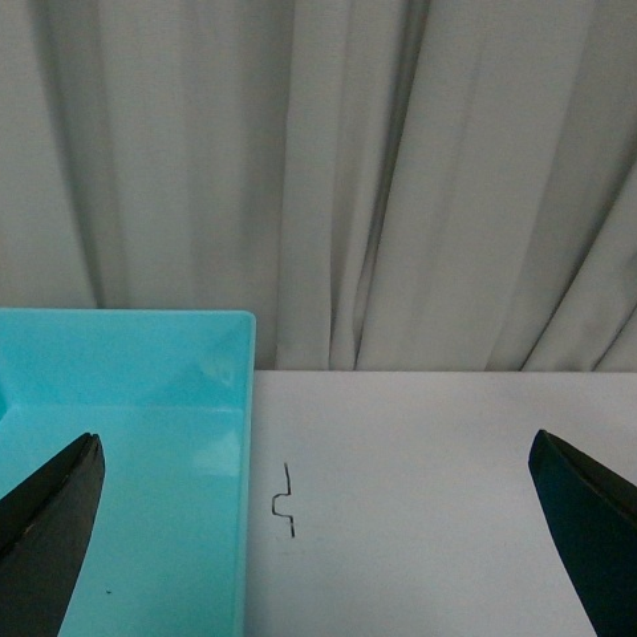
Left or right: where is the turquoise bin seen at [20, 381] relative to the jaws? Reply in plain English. The turquoise bin seen at [20, 381] lies to the gripper's left.
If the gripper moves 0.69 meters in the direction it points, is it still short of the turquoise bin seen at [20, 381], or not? No
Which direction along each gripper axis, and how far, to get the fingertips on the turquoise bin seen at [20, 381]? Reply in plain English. The hand-frame displacement from the fingertips to the turquoise bin seen at [20, 381] is 0.228 meters left, 0.216 meters down and 0.316 meters forward.
